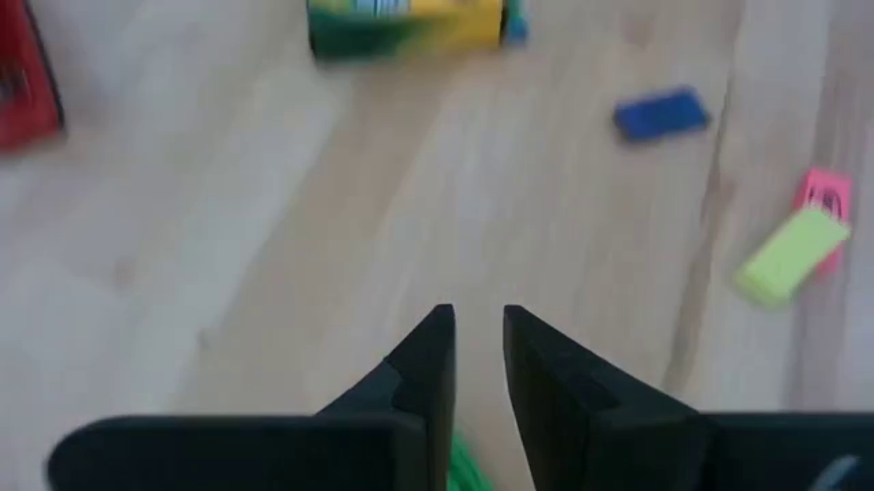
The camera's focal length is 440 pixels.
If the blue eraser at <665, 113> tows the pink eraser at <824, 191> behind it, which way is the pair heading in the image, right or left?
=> left
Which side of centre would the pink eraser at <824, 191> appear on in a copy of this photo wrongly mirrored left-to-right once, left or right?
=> left
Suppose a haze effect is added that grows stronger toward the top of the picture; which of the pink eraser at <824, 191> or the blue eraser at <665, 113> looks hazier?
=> the blue eraser
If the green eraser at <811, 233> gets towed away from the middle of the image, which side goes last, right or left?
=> left
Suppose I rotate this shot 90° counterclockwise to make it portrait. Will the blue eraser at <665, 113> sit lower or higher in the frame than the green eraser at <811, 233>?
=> lower
